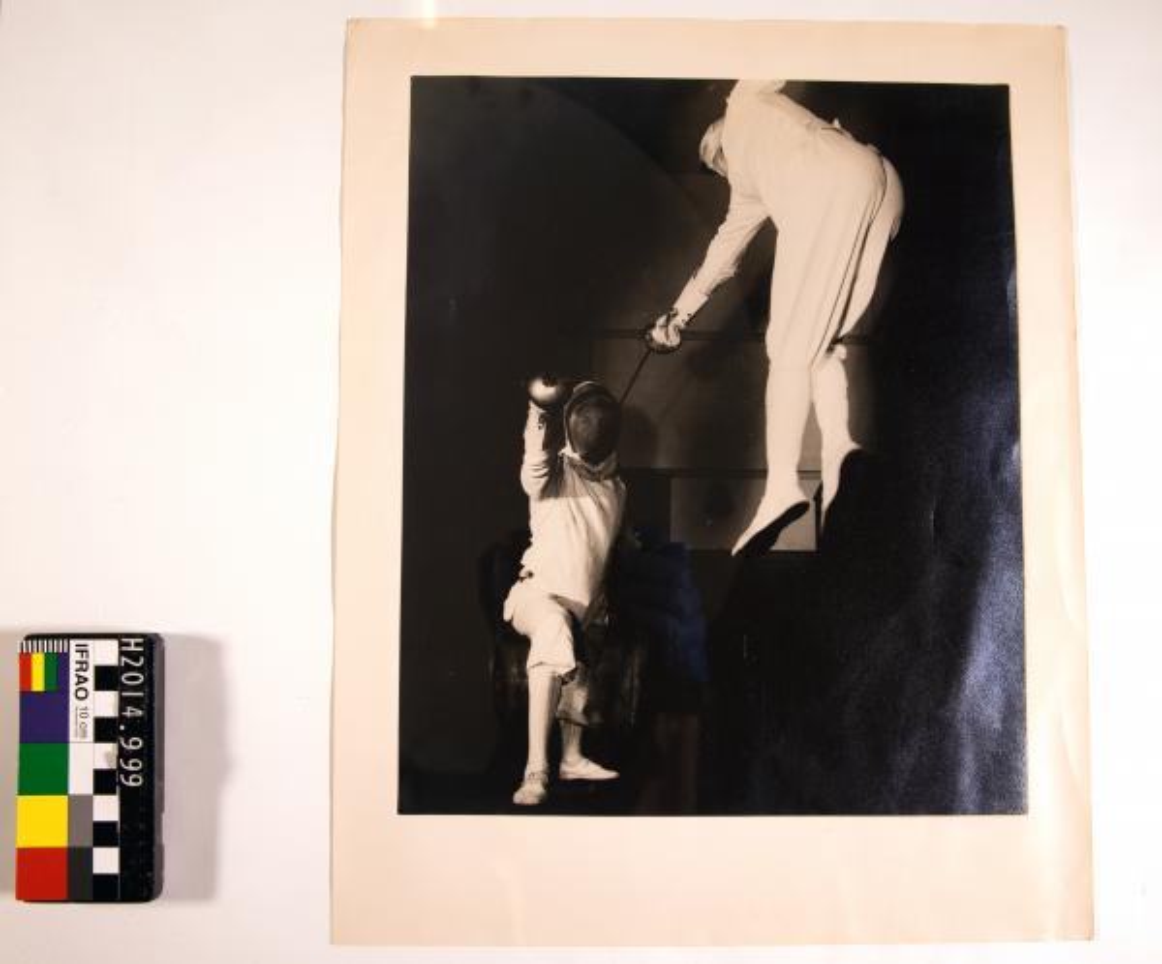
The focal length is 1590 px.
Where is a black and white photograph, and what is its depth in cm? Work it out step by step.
Pixel: (711, 448)
Edges: (700, 82), (723, 813)
Span in the image = √((723 − 700)² + (813 − 82)²) = 731 px
Actual span ≈ 28.9 cm
Depth = focal length × actual span ÷ span in the image = 1590 × 28.9 ÷ 731 = 62.9 cm
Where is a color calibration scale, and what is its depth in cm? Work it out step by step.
Pixel: (90, 769)
Edges: (86, 901), (91, 635)
Span in the image = √((91 − 86)² + (901 − 635)²) = 266 px
Actual span ≈ 10.1 cm
Depth = focal length × actual span ÷ span in the image = 1590 × 10.1 ÷ 266 = 60.4 cm
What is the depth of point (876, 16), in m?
0.642
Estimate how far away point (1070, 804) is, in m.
0.623
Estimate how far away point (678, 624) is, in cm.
62.1
